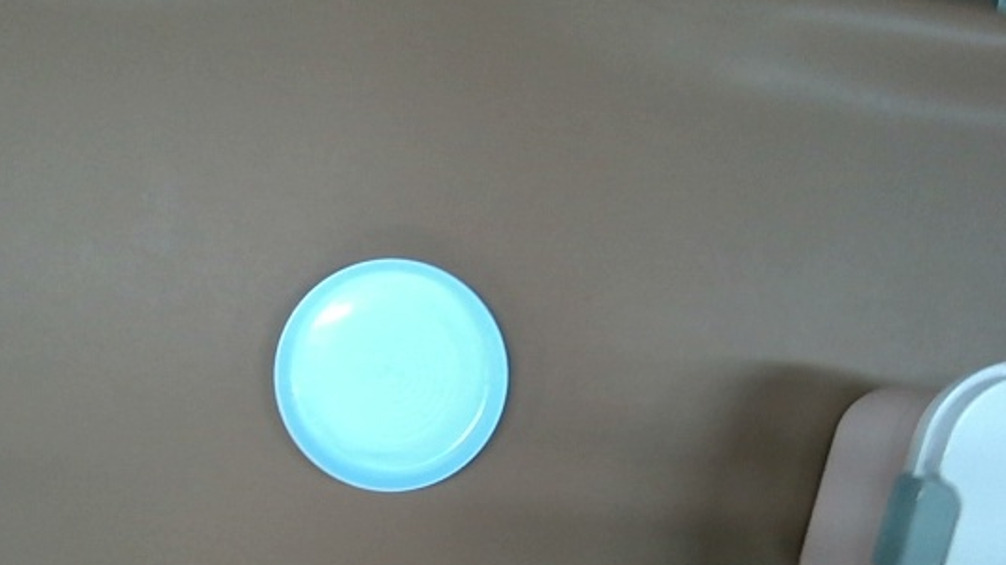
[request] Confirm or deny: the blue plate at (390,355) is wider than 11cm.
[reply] yes
